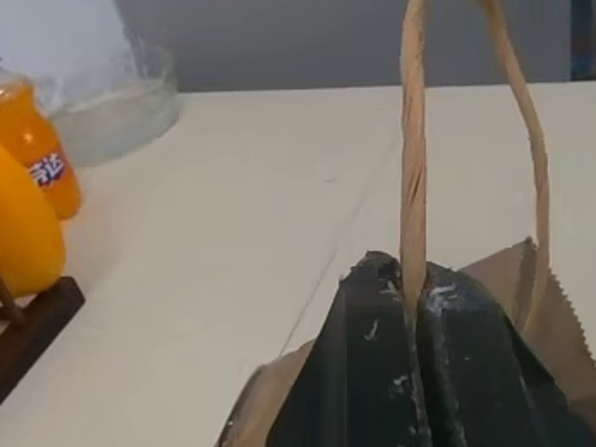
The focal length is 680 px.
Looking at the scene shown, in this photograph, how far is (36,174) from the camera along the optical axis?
53.1cm

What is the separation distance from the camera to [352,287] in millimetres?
82

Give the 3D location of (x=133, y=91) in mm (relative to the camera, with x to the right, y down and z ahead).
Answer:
(-166, -133, 695)

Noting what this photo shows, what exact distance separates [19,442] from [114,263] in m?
0.15

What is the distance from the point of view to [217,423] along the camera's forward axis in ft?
1.19

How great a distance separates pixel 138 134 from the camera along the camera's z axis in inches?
26.15

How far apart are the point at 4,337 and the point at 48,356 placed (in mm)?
29

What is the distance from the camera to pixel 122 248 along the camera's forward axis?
0.52 m

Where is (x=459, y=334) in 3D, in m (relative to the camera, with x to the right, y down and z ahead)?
(0.017, 0.012, 0.072)

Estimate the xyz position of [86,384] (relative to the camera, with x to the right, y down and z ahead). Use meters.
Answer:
(-0.125, 0.095, 0.409)

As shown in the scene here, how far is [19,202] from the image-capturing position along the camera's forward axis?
15.43 inches

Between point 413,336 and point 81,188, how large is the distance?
0.58 metres

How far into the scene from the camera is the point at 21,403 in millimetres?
407

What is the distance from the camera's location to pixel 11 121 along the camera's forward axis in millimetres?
511

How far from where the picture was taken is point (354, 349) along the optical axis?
0.233 ft
